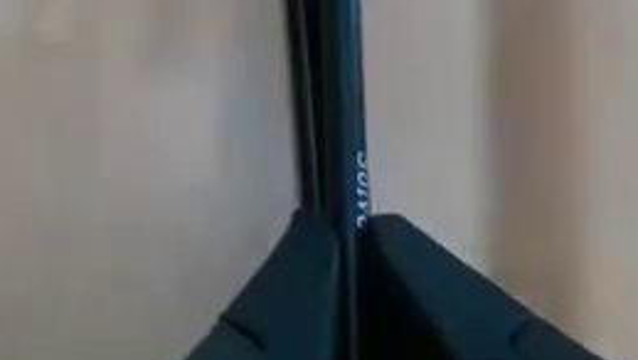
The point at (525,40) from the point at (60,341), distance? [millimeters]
Around 72 millimeters, point to point.

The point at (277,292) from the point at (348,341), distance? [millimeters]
Around 12 millimeters, point to point.

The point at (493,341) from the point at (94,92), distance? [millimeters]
Around 54 millimeters, point to point.

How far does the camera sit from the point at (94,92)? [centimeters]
About 9.4 centimeters.

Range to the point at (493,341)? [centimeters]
I'd estimate 7.1 centimeters.

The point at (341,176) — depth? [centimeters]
Looks like 9.7 centimeters.

